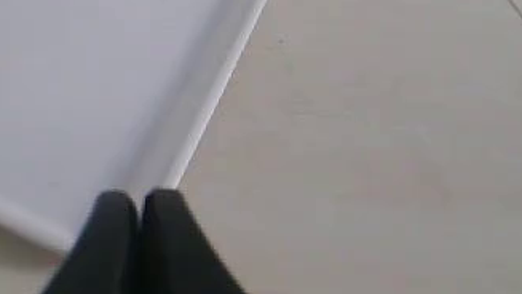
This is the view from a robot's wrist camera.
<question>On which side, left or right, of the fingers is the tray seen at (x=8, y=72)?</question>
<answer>left</answer>
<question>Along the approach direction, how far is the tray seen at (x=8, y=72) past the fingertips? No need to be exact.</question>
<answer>approx. 10 inches</answer>
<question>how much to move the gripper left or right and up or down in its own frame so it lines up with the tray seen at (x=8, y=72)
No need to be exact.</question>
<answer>left by 3 inches, down by 3 inches</answer>
